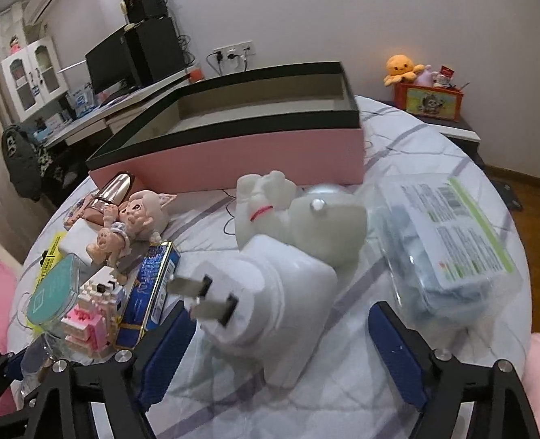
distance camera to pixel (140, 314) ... 4.8 inches
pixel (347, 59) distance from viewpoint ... 42.5 inches
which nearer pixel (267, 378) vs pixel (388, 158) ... Pixel (267, 378)
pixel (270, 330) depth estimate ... 3.0 inches
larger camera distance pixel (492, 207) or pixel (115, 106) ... Pixel (115, 106)
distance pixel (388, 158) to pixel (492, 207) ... 4.0 inches
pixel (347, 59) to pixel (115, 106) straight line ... 47.2 inches
